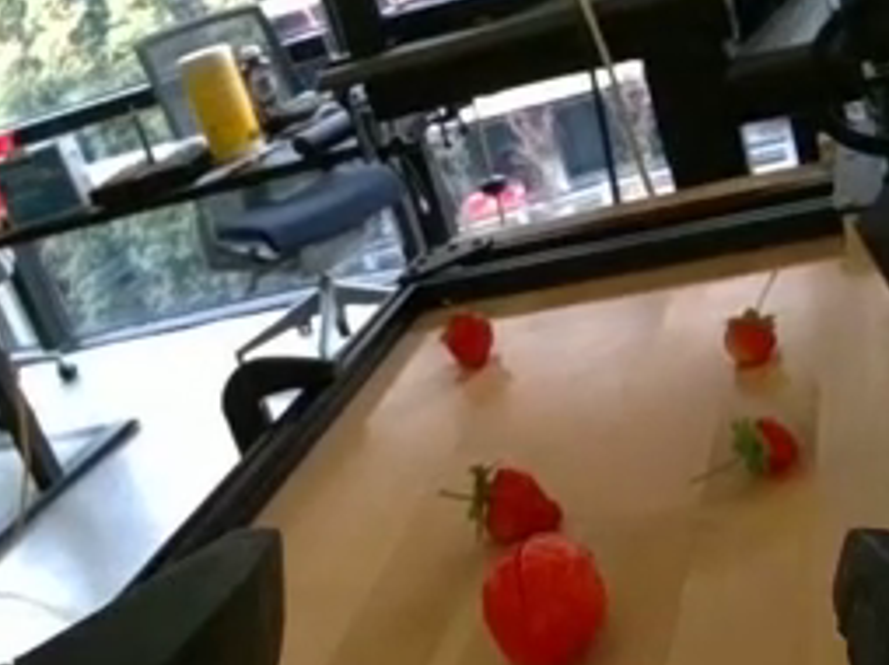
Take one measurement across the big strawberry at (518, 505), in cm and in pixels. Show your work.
Real size ≈ 3.9 cm
Edge pixels: (470, 505), (558, 505)
Size in pixels = 558 - 470 = 88 px
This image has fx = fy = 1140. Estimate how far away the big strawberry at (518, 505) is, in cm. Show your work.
Depth = focal length · real size / size in pixels = 1140 · 3.9 / 88 = 50.5 cm
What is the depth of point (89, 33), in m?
3.412
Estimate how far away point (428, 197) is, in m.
2.153
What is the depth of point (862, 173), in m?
0.748
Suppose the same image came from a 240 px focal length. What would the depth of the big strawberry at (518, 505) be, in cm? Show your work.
Depth = focal length · real size / size in pixels = 240 · 3.9 / 88 = 10.6 cm
